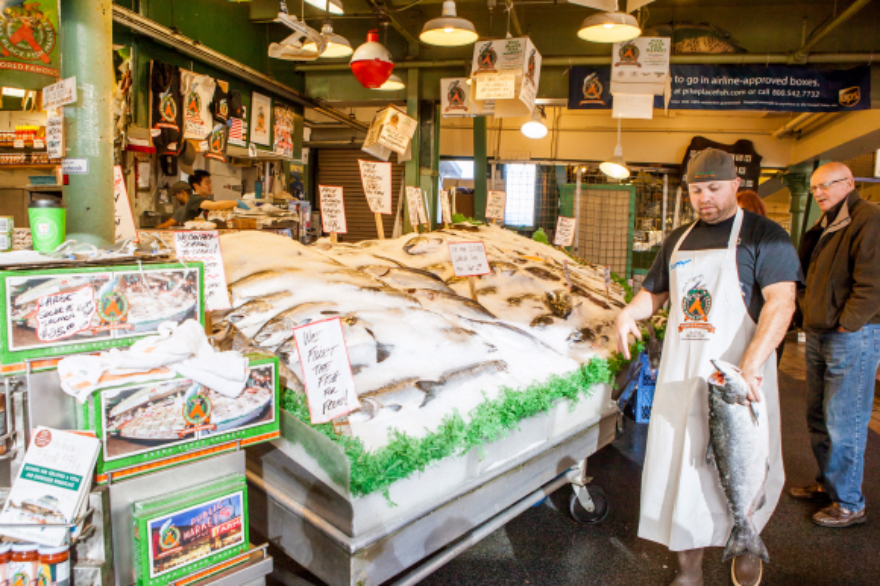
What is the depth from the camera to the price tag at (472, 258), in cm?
312.5
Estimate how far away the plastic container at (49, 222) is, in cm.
180.2
